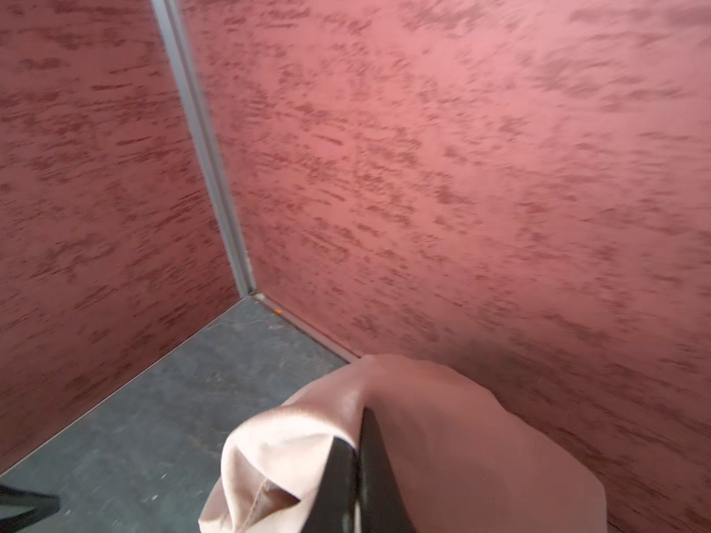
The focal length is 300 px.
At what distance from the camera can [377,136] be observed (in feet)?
1.320

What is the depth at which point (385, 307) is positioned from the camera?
1.890ft

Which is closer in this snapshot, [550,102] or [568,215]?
[550,102]

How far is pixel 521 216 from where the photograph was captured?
13.47 inches

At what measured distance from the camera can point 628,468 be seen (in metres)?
0.426

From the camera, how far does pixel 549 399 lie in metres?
0.447

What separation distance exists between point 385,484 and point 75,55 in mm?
706

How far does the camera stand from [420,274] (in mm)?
478

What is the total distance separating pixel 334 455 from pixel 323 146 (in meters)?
0.457

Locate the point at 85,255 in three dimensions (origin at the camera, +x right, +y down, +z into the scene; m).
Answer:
(-0.522, -0.021, 0.570)

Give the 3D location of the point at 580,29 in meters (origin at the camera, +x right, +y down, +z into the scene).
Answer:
(0.183, -0.181, 0.242)

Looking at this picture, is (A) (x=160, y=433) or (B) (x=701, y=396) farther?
(A) (x=160, y=433)

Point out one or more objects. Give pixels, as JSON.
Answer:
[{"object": "pink shorts", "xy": [461, 437]}]

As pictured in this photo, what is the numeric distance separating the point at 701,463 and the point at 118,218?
962 mm

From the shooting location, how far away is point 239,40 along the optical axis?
0.472 m

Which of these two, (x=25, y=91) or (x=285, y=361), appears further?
(x=285, y=361)

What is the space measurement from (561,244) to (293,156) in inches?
16.51

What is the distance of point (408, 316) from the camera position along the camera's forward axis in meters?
0.548
